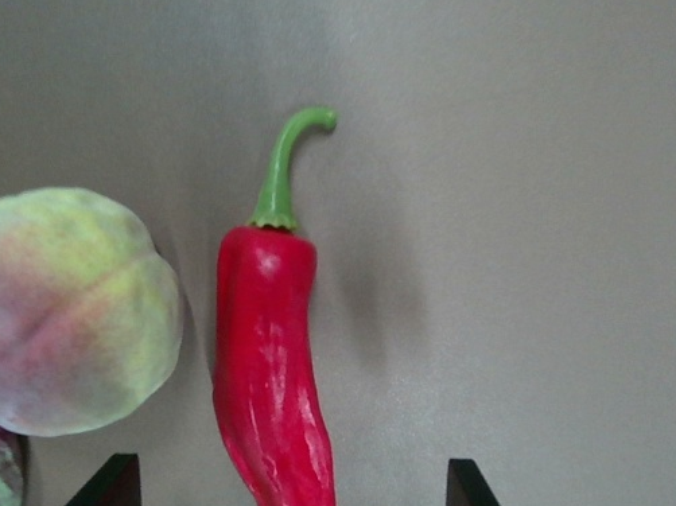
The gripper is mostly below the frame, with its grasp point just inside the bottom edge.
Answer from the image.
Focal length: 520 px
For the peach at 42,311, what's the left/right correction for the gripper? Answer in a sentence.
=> The horizontal offset in the image from the tool tip to the peach at 42,311 is 0.063m left.
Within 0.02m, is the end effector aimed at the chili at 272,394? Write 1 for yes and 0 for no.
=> 0
